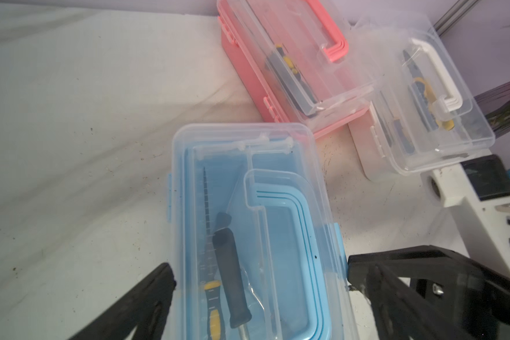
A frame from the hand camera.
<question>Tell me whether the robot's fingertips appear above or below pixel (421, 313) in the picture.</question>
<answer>above</answer>
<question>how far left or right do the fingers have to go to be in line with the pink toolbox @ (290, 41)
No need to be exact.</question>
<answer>right by 2 centimeters</answer>
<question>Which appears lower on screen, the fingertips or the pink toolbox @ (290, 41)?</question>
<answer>the fingertips</answer>
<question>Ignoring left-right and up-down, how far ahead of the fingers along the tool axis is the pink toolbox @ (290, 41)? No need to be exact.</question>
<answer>26 centimeters</answer>
